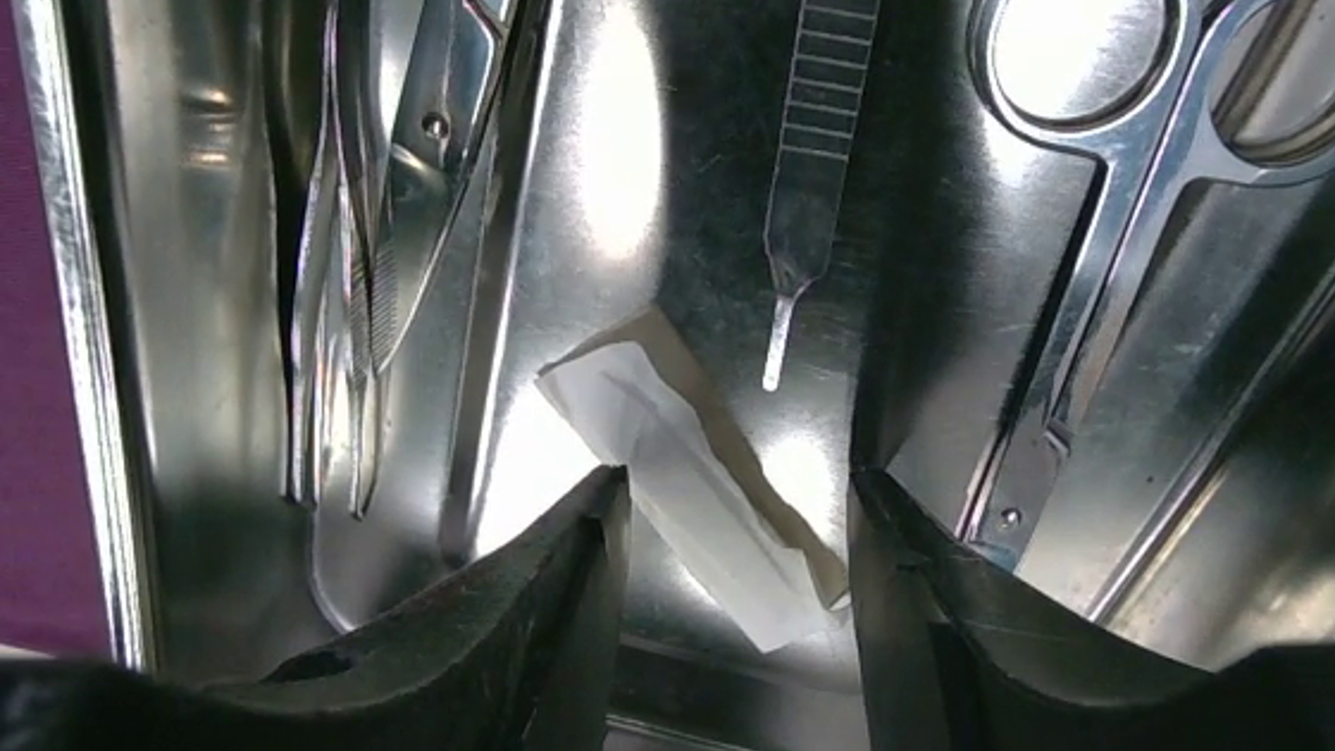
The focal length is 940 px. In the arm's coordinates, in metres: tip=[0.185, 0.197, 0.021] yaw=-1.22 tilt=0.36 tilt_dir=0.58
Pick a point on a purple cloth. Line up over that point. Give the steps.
Purple cloth: at (51, 568)
Spot straight below the gripper: (743, 450)
Error right in the picture ≈ -0.142 m
Error up in the picture ≈ -0.043 m
Picture right, in the arm's axes = (cos(yaw), sin(yaw)) = (cos(-1.22), sin(-1.22)) = (0.344, -0.939)
Picture up, in the arm's axes = (-sin(yaw), cos(yaw)) = (0.939, 0.344)
Move = error right × picture right + error up × picture up = -0.142 × (0.344, -0.939) + (-0.043) × (0.939, 0.344) = (-0.089, 0.119) m
Goal = tip + move = (0.185, 0.197) + (-0.089, 0.119) = (0.096, 0.316) m
Distance to move = √((-0.089)² + 0.119²) = 0.149 m
Lined up already (within 0.02 m)? 0.149 ≥ 0.02, so no
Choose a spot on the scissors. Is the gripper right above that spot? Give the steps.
Scissors: at (1157, 141)
Spot straight below the gripper: (743, 450)
Error right in the picture ≈ 0.054 m
Error up in the picture ≈ 0.056 m
Picture right, in the arm's axes = (cos(yaw), sin(yaw)) = (cos(-1.22), sin(-1.22)) = (0.344, -0.939)
Picture up, in the arm's axes = (-sin(yaw), cos(yaw)) = (0.939, 0.344)
Move = error right × picture right + error up × picture up = 0.054 × (0.344, -0.939) + 0.056 × (0.939, 0.344) = (0.071, -0.031) m
Goal = tip + move = (0.185, 0.197) + (0.071, -0.031) = (0.256, 0.166) m
Distance to move = √(0.071² + (-0.031)²) = 0.077 m
Lined up (within 0.02 m)? 0.077 ≥ 0.02, so no
